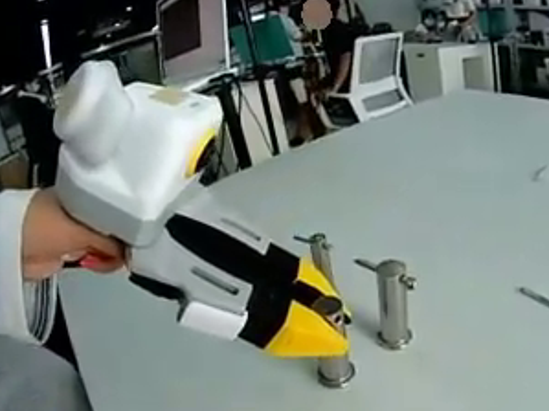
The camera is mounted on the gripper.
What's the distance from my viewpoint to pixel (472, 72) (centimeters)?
329.1 cm
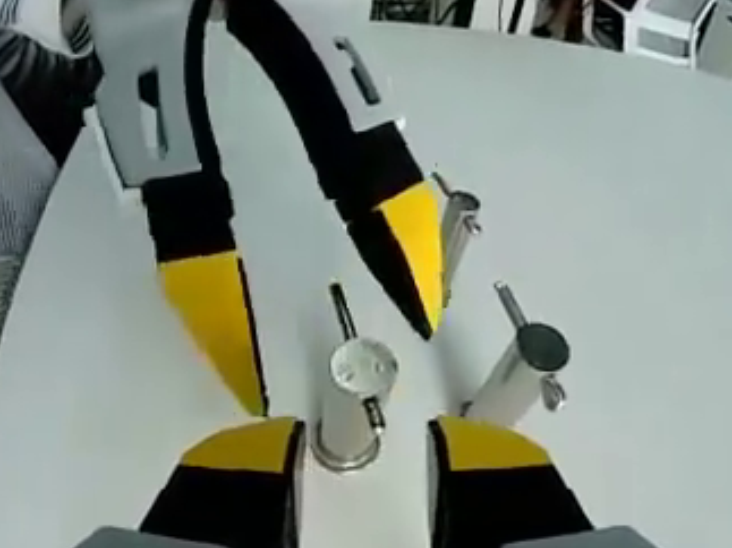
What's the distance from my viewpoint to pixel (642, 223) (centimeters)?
30.6 cm
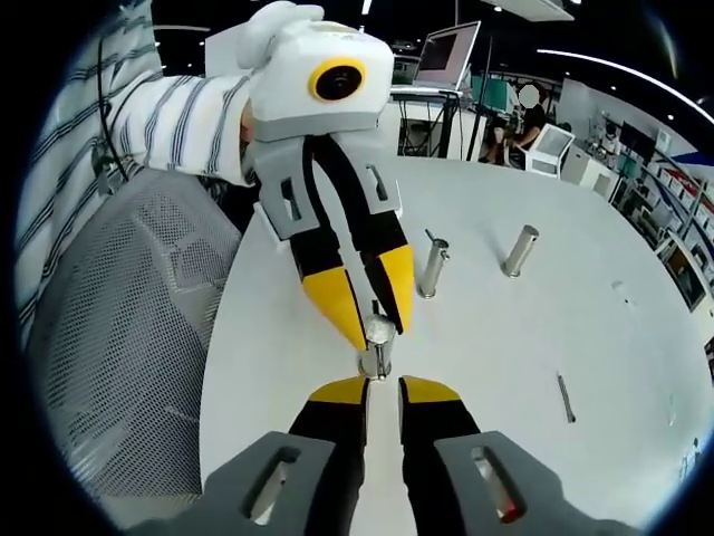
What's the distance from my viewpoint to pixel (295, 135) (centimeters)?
11.2 cm
